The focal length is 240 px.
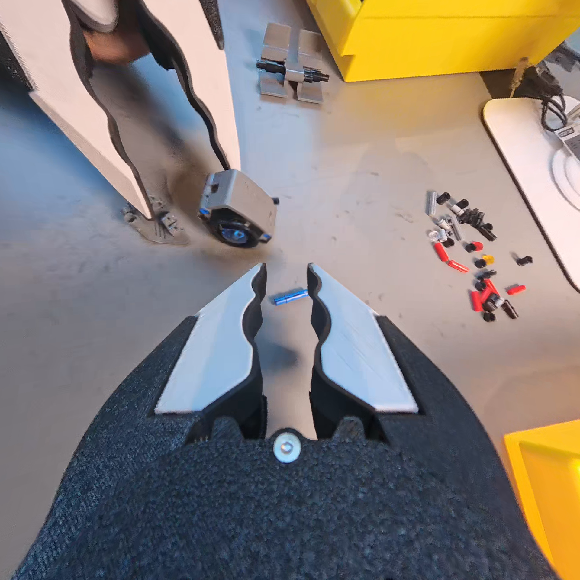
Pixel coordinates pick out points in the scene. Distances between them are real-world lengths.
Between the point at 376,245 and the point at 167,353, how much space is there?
166mm

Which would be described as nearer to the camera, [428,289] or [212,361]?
[212,361]

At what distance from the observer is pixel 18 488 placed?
11.8 cm

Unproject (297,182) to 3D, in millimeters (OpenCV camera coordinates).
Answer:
(6, -85, 194)

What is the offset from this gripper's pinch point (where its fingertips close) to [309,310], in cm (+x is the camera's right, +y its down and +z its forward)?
(1.4, 2.8, 1.6)

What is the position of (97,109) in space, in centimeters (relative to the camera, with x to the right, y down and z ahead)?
(-8.9, -8.3, 11.2)

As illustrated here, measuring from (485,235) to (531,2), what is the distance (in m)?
0.203

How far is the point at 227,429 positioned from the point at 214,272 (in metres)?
0.120

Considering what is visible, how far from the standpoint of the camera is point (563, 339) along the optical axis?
20.1cm

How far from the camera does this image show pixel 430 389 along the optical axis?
0.222 ft

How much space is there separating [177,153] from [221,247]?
0.082 meters

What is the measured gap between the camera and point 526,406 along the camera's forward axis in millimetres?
179

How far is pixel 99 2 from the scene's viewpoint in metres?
0.116

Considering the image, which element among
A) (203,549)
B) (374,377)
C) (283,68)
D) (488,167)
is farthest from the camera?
(488,167)

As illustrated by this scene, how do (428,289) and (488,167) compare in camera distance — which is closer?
(428,289)

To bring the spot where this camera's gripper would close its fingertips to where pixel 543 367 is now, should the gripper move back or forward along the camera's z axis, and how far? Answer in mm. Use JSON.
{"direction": "forward", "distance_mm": 38}

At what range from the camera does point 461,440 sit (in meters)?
0.057

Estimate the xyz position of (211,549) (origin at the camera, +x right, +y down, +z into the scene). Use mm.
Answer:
(-13, 42, 39)

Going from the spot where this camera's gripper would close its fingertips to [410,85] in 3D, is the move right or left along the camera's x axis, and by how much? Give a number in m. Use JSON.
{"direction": "right", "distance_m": 0.123}

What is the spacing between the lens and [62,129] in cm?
11.2

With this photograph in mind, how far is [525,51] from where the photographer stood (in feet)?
0.870

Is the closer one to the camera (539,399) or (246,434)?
(246,434)

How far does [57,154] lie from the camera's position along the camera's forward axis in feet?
0.537

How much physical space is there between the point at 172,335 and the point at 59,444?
0.108m

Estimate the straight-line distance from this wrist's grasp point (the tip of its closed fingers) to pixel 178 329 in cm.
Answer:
8.2

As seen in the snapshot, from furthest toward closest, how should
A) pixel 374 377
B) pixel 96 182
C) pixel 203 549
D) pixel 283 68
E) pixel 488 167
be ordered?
pixel 488 167, pixel 283 68, pixel 96 182, pixel 374 377, pixel 203 549

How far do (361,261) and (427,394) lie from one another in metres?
0.131
